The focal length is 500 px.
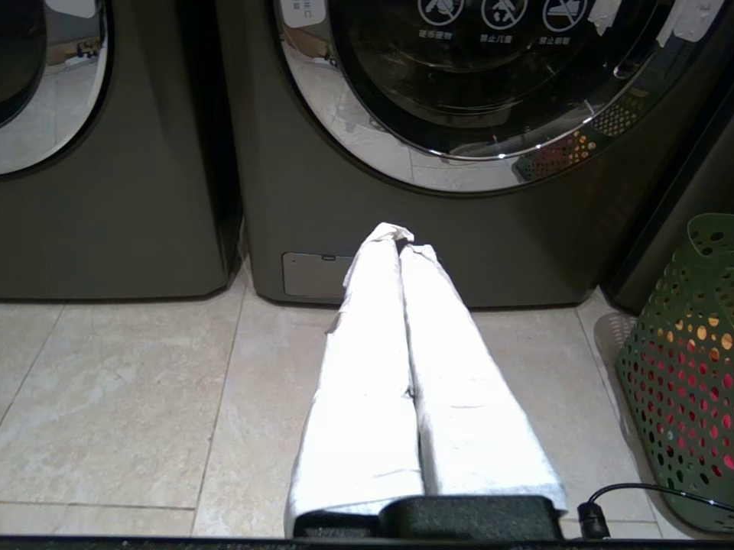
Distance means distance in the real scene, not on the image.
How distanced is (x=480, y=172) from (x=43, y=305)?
82.3 centimetres

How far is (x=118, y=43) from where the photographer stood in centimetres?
59.8

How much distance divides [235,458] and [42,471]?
0.277 meters

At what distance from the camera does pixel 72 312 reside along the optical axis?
35.64 inches

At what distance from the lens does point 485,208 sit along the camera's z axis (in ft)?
2.577

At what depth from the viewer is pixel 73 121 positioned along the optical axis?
0.657 metres

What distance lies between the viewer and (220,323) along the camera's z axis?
3.002 ft

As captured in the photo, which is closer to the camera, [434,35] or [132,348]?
[434,35]

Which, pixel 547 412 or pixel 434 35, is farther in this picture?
pixel 547 412

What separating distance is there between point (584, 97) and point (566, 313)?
18.26 inches

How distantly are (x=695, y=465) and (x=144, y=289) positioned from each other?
90.1 centimetres

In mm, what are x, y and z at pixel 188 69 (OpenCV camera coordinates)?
(-234, -269, 644)

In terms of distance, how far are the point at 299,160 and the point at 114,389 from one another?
48.8 cm

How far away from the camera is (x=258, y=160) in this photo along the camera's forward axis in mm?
710

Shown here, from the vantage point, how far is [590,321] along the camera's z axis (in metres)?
0.987

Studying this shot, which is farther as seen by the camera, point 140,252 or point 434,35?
point 140,252

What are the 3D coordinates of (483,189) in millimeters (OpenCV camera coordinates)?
(173, -128, 752)

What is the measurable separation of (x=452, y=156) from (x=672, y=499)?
1.918 ft

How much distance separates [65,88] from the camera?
0.625m

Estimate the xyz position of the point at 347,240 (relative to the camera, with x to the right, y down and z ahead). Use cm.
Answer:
(-3.3, -5.7, 81.8)

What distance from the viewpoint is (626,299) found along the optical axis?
3.239 feet
